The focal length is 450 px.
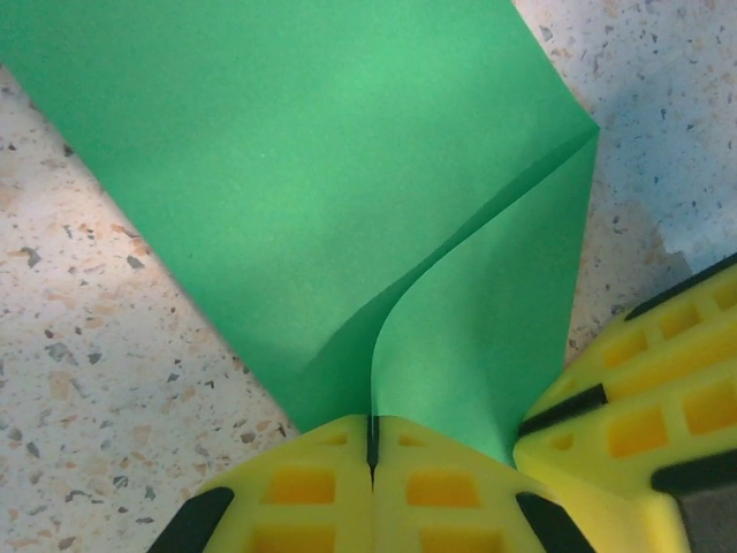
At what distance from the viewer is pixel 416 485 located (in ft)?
0.230

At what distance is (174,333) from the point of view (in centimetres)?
8.6

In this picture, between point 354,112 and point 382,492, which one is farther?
point 354,112

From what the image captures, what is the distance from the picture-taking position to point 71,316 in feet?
0.269

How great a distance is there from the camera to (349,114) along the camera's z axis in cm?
9.2

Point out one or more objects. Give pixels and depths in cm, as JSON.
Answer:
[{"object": "sheet", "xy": [312, 173], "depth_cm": 9.1}]

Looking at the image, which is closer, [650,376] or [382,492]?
[382,492]

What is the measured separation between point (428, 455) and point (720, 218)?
0.347 ft

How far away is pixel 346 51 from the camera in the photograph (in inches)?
3.61

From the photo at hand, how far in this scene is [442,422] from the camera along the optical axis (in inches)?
3.84

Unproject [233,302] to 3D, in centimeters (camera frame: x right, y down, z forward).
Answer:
(-2.6, 0.5, 8.8)

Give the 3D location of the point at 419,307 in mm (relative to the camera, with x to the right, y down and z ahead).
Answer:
(11, 7, 96)

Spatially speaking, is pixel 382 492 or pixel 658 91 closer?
pixel 382 492

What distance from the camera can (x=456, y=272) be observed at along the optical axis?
9.8 cm

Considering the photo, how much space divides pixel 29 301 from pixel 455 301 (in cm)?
8.2

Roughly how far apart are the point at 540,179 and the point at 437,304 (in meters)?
0.039

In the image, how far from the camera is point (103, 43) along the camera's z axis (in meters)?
0.080
